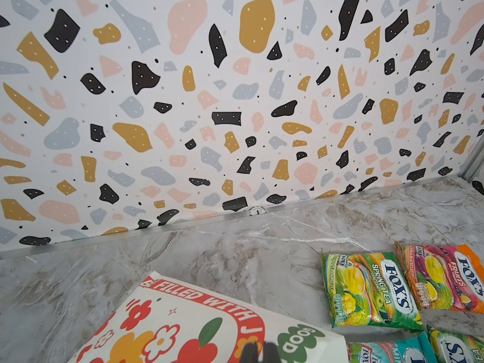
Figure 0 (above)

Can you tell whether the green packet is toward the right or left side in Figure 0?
Right
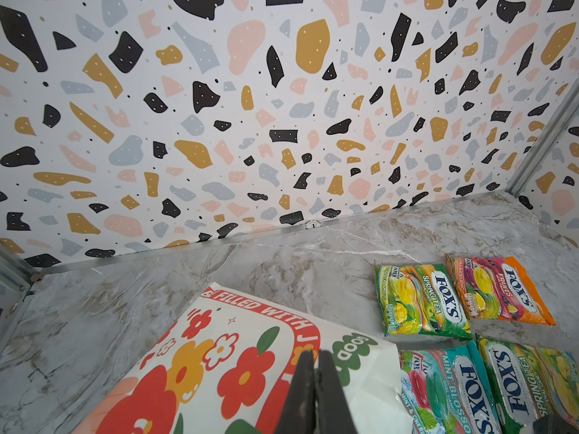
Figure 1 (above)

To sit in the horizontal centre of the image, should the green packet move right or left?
Left
